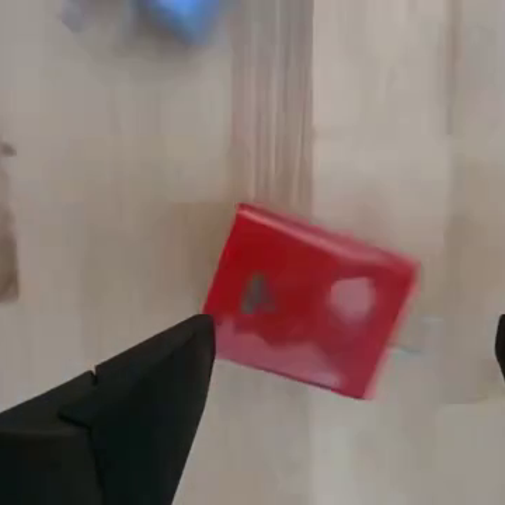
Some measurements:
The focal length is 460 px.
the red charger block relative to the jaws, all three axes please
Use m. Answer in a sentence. The move is 0.01 m to the left, 0.00 m up and 0.02 m forward.
